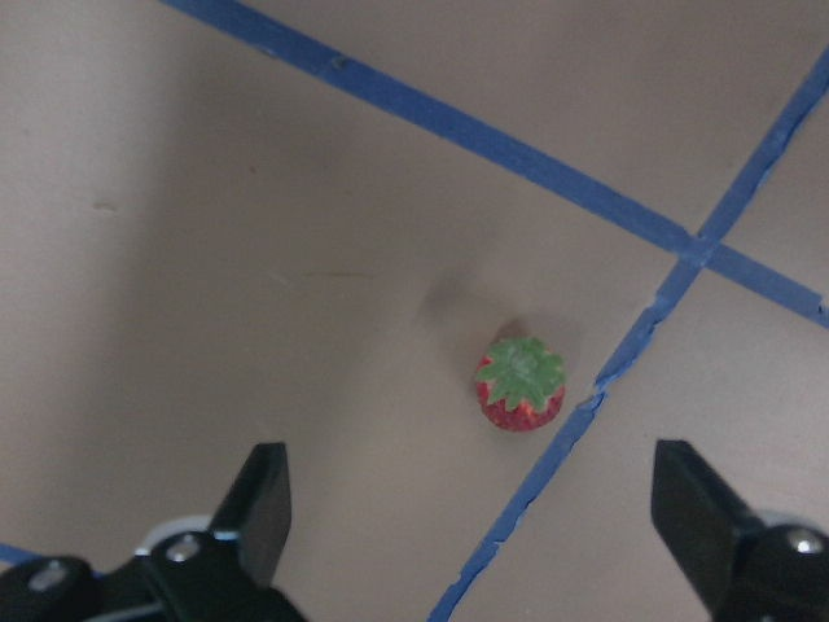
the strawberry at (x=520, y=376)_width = 2.9 cm
